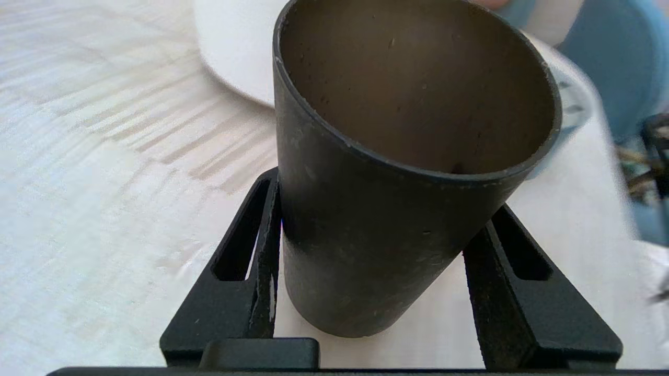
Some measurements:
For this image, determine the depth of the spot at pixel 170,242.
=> ~7.5 inches
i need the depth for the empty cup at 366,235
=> ~3.4 inches
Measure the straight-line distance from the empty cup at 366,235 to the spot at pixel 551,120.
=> ~2.1 inches
